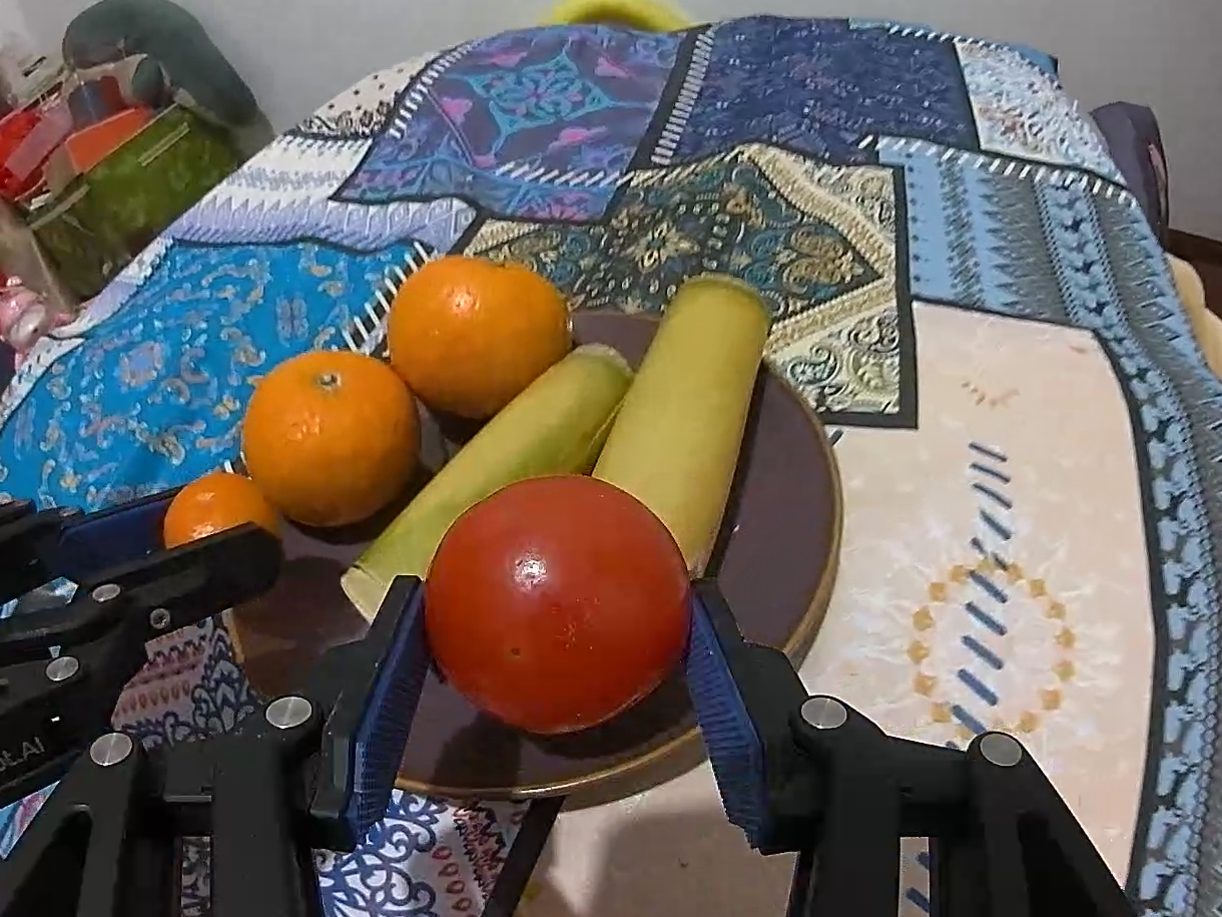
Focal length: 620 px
the red tomato at x=559, y=587 breadth: 48 mm
